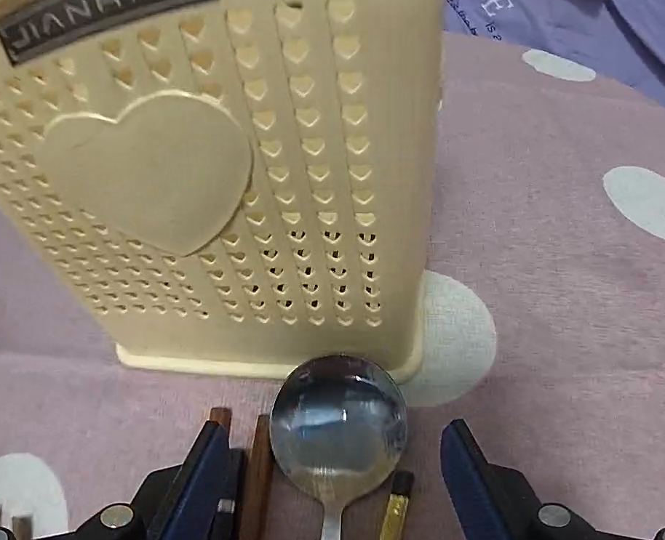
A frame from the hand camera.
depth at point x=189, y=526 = 3 in
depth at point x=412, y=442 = 6 in
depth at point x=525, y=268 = 8 in
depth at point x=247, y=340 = 6 in
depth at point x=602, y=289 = 7 in
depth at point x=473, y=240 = 8 in
